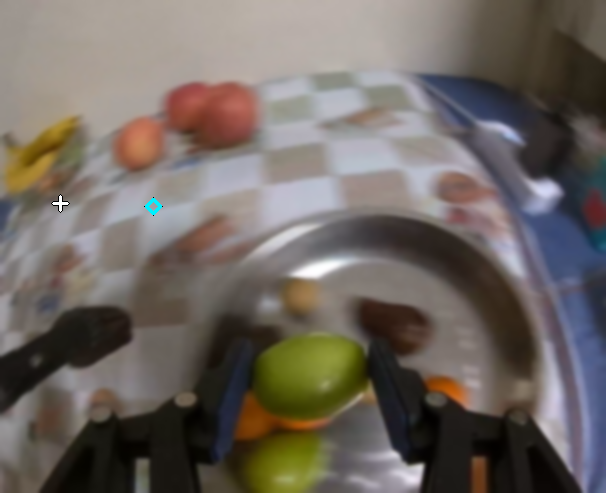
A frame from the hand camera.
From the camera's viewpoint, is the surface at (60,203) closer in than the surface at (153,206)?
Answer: no
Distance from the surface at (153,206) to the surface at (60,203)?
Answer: 9.1 inches
